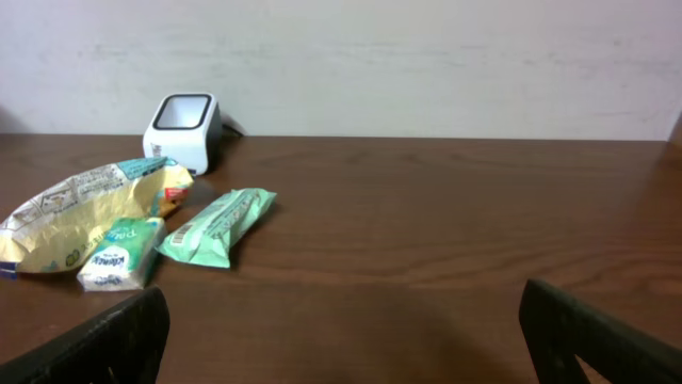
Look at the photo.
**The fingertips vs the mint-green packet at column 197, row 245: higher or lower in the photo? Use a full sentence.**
In the photo, the fingertips appear lower than the mint-green packet at column 197, row 245.

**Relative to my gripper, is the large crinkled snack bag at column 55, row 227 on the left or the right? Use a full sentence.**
The lateral correction needed for the large crinkled snack bag at column 55, row 227 is to the left.

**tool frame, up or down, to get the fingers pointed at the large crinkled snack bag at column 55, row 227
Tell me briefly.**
Move down.

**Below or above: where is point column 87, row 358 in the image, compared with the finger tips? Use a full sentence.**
Point column 87, row 358 appears below the finger tips in the image.

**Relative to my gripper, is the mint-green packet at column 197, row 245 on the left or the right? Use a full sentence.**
The lateral correction needed for the mint-green packet at column 197, row 245 is to the left.

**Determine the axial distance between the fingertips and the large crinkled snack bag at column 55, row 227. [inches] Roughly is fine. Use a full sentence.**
The along-axis distance from the fingertips to the large crinkled snack bag at column 55, row 227 works out to 8 in.

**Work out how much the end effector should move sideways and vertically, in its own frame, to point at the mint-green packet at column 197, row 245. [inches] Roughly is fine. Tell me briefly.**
Shift 5 in to the left and 4 in down.

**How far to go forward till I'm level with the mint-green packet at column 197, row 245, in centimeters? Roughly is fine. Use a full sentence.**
The remaining forward travel before the fingers are even with the mint-green packet at column 197, row 245 is 20 cm.

